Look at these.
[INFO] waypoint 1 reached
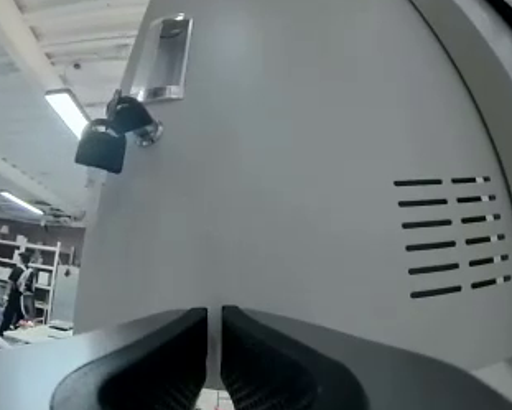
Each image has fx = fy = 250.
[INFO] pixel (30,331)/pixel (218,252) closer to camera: Pixel (218,252).
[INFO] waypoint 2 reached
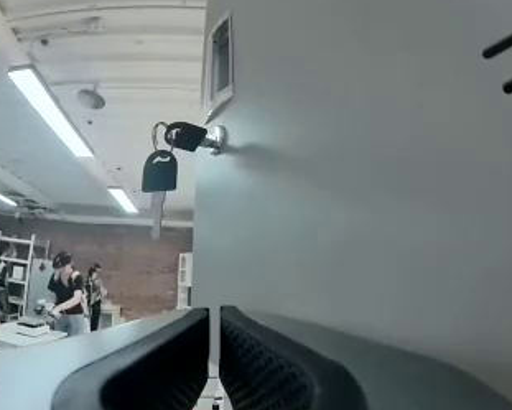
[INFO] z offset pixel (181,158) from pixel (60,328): 106.3 cm.
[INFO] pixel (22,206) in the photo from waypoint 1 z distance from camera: 353.0 cm.
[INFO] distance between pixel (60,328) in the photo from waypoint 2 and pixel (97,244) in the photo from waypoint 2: 235.9 cm.
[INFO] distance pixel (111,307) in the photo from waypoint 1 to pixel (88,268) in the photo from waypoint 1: 2.7 cm.
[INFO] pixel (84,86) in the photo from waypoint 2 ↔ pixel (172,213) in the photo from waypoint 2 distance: 283.3 cm.
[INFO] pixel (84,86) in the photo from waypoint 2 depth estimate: 162.5 cm.
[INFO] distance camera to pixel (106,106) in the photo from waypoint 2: 190.5 cm.
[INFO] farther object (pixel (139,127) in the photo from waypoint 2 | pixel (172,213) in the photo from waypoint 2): Pixel (172,213) in the photo from waypoint 2.
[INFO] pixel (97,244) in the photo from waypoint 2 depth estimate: 402.8 cm.
